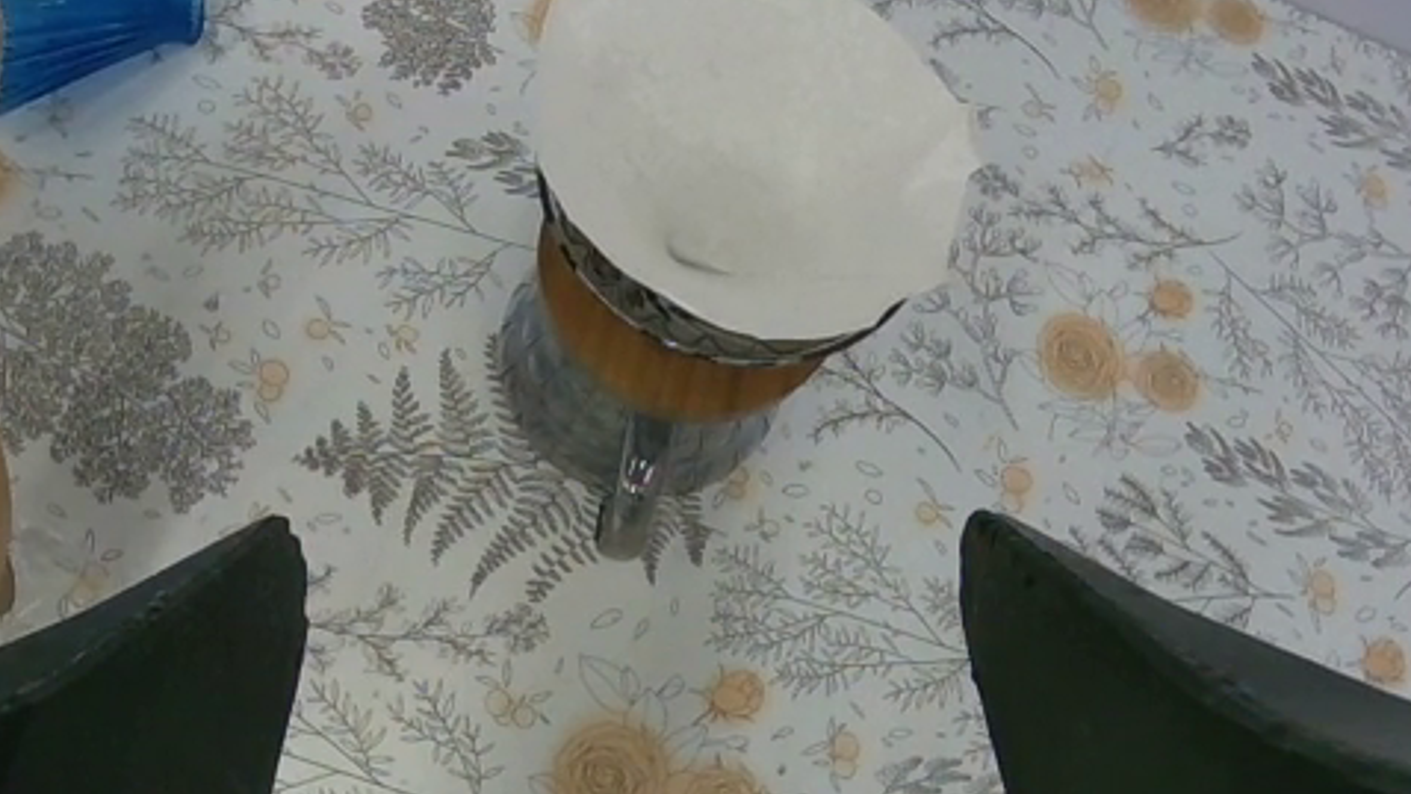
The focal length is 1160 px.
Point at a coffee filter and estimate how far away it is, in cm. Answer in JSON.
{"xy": [751, 143], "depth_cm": 30.0}
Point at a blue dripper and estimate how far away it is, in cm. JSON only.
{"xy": [87, 1], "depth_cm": 42.6}
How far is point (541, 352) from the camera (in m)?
0.401
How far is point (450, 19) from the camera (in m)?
0.498
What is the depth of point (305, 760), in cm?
40.0
